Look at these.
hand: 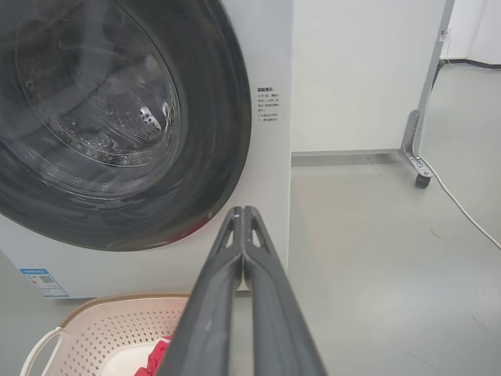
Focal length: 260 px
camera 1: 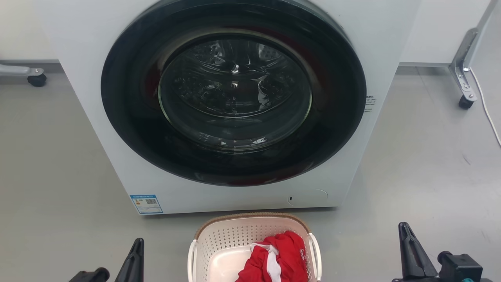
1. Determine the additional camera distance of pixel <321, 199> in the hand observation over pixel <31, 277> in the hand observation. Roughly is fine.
16 inches
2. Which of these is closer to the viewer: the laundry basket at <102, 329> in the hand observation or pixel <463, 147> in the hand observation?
The laundry basket at <102, 329> in the hand observation
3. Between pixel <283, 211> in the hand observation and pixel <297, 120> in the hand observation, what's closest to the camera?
Pixel <283, 211> in the hand observation
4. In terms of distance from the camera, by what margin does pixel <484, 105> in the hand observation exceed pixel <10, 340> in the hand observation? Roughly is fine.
43 inches
